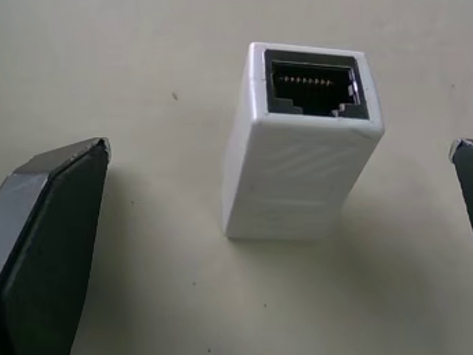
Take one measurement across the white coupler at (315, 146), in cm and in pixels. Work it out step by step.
Real span ≈ 2.4 cm
Endpoints: (230, 139), (373, 152)
Span in pixels = √((373 − 230)² + (152 − 139)²) = 144 px
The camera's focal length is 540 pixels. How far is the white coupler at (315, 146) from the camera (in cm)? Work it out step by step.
Depth = focal length × real span / span in pixels = 540 × 2.4 / 144 = 9.0 cm
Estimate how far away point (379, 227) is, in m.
0.11
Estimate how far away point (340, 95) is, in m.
0.09
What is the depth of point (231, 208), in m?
0.09
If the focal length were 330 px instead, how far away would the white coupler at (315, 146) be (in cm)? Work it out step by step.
Depth = focal length × real span / span in pixels = 330 × 2.4 / 144 = 5.5 cm
